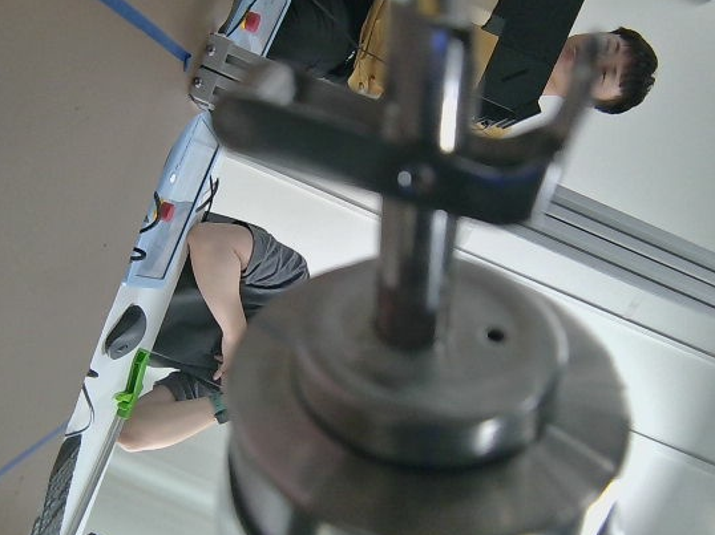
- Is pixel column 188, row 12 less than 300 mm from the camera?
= No
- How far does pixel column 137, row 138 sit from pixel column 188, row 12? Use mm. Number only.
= 116
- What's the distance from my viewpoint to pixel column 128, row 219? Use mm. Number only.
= 589
